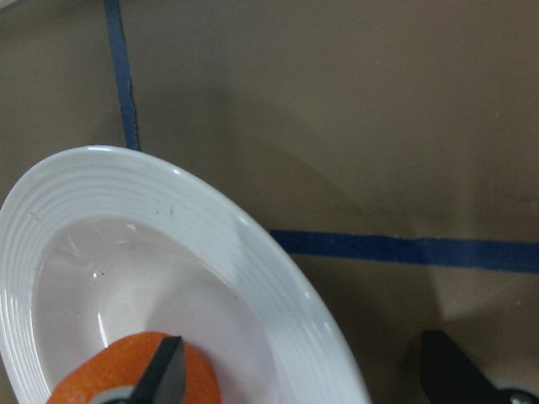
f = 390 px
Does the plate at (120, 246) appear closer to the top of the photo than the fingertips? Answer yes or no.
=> Yes
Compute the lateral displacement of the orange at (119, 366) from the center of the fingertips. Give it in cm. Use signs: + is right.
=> -7.3
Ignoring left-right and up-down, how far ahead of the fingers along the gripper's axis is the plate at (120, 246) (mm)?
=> 29
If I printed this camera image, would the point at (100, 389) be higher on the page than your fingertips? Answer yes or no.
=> No
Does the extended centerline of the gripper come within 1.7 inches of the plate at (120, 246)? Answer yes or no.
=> No
